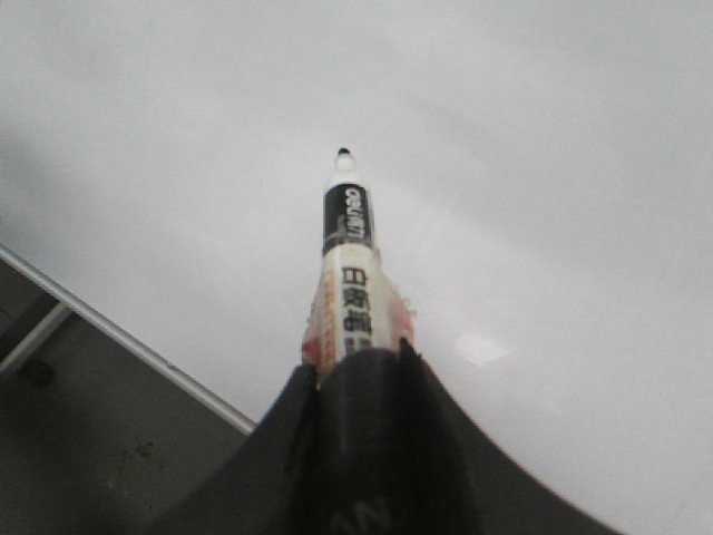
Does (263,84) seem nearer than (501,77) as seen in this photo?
No

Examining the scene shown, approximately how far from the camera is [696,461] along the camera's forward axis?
27.9 cm

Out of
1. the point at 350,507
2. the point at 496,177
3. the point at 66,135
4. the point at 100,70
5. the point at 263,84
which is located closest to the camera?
the point at 350,507

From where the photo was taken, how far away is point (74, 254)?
492mm

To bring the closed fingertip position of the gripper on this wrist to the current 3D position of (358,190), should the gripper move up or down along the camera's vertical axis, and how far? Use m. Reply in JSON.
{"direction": "up", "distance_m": 0.051}

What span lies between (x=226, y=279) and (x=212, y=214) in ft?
0.165

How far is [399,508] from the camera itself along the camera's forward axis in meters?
0.065

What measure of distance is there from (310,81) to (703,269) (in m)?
0.217

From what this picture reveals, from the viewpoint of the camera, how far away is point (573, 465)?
316mm

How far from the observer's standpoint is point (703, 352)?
0.848ft

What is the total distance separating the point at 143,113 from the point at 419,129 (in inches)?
8.10

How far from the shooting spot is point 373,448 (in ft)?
0.277

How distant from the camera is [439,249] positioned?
0.309 metres

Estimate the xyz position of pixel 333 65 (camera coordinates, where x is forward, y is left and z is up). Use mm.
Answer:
(300, 11, 103)

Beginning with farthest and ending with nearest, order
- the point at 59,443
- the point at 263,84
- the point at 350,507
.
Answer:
the point at 59,443 → the point at 263,84 → the point at 350,507

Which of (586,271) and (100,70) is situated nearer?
(586,271)

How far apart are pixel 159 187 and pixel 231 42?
0.130m

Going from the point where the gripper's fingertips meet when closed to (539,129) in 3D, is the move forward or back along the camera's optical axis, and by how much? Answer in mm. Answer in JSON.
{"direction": "forward", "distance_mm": 142}

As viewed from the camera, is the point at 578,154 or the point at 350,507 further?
the point at 578,154

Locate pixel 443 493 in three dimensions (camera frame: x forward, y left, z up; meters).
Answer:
(0.070, -0.012, -0.030)

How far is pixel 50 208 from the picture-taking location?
48.3cm

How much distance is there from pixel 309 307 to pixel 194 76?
166 millimetres

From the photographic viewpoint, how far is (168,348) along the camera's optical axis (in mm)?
476

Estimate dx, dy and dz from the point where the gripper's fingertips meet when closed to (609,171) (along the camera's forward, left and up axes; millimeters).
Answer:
(133, -113, 70)

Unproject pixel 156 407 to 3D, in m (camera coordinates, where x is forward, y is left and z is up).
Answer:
(1.194, 0.425, -0.330)

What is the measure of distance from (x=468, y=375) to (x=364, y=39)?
19.9 centimetres

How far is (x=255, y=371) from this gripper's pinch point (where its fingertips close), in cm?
32.8
